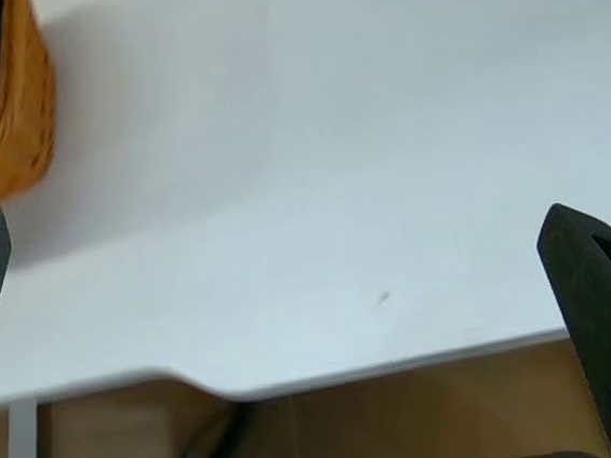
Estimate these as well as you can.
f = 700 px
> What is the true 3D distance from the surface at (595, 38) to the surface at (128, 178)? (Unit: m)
0.285
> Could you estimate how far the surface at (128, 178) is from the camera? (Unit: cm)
45.7
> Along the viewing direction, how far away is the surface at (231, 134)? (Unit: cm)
44.6
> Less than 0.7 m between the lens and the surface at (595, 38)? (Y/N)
Y
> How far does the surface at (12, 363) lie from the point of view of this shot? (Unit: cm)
42.4
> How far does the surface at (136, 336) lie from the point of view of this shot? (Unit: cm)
40.6
